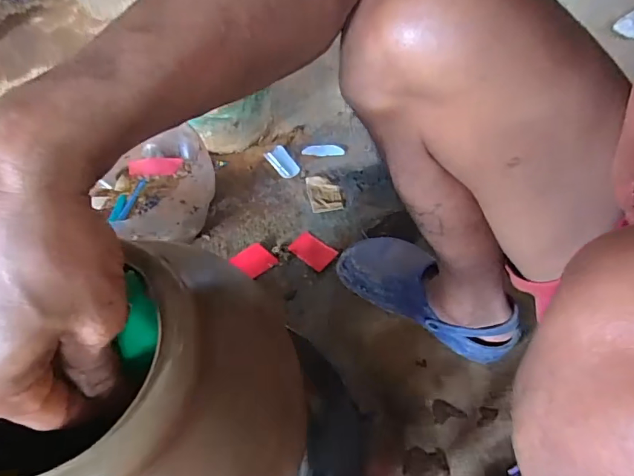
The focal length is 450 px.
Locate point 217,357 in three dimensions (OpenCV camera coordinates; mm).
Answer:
(-65, 77, 290)

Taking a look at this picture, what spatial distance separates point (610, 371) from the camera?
5.53 inches

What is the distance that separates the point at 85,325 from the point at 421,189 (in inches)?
10.00

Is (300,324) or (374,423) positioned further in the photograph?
(300,324)

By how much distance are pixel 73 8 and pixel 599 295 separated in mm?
1413

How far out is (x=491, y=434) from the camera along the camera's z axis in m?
0.563

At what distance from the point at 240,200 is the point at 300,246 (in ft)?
0.476

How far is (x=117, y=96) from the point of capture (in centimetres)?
18.4

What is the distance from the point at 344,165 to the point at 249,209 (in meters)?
0.189

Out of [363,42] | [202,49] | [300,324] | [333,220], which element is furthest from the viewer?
[333,220]

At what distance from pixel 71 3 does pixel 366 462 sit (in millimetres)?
1313

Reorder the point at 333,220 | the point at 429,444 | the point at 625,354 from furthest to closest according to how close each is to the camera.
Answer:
1. the point at 333,220
2. the point at 429,444
3. the point at 625,354

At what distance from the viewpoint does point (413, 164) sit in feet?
1.093

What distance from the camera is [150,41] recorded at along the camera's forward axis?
0.196 meters

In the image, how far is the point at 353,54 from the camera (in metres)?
0.289

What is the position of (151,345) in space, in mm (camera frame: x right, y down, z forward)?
(-92, 60, 250)

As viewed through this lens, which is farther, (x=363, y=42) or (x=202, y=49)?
(x=363, y=42)

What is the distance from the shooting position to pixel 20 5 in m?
1.205

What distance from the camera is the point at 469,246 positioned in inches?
16.02

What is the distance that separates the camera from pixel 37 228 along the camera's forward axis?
169 mm

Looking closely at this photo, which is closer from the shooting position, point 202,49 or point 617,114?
point 202,49

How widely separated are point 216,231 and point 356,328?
0.931ft

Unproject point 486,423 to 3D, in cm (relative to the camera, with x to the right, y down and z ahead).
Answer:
(21.7, 23.6, 57.1)
